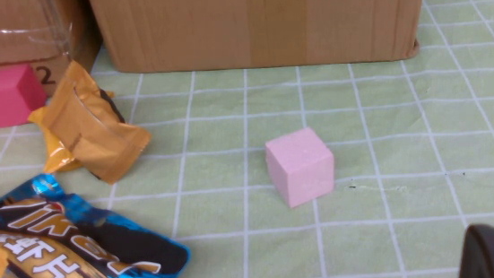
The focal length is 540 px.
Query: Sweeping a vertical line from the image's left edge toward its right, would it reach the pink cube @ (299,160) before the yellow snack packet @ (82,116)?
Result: No.
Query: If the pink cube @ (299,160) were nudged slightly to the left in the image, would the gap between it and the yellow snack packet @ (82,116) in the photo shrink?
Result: Yes.
